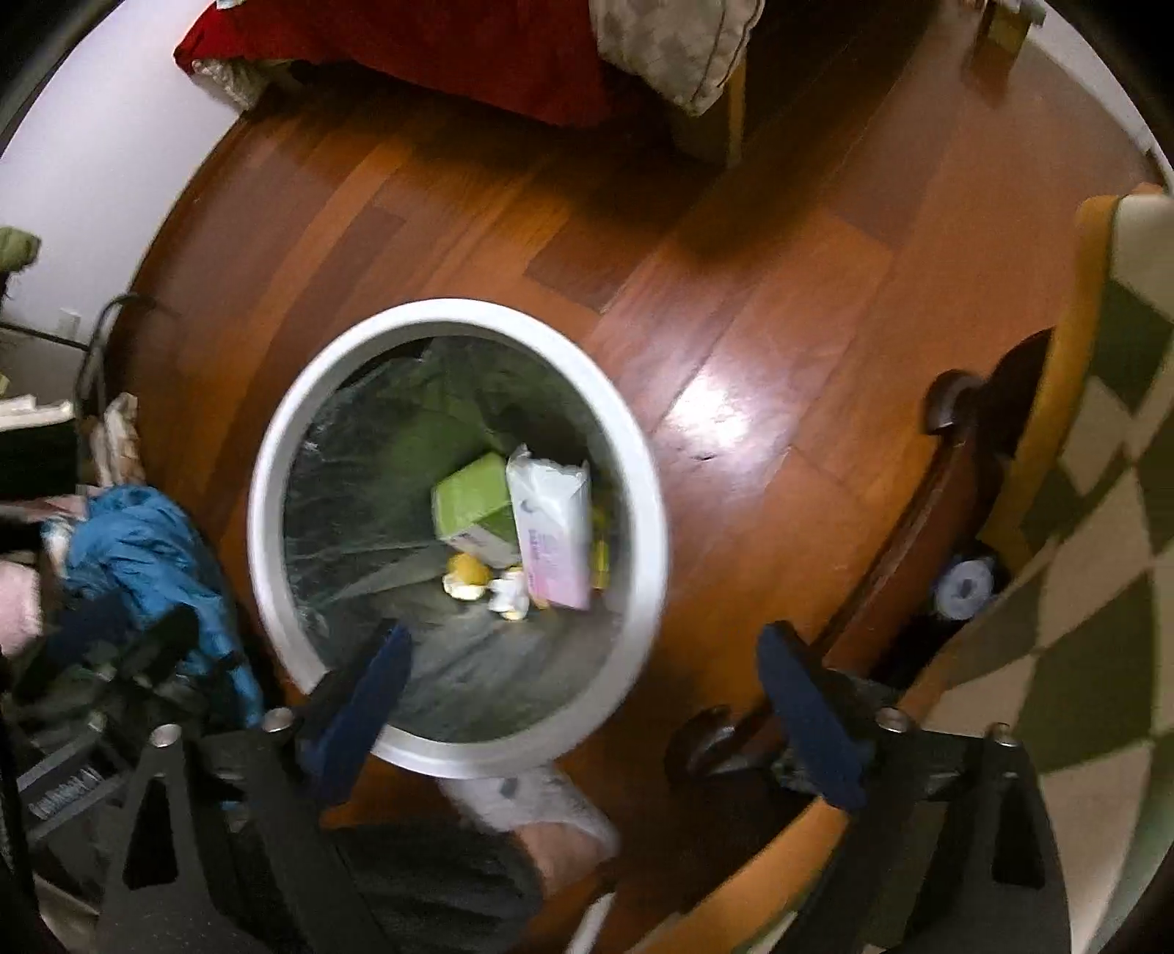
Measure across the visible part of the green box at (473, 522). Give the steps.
True span: about 8.2 cm
Endpoints: (464, 468), (480, 559)
Span in the image = sqrt((480 - 464)^2 + (559 - 468)^2) = 92 px
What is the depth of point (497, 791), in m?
0.382
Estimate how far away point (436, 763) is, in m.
0.202
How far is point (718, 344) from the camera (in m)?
0.450
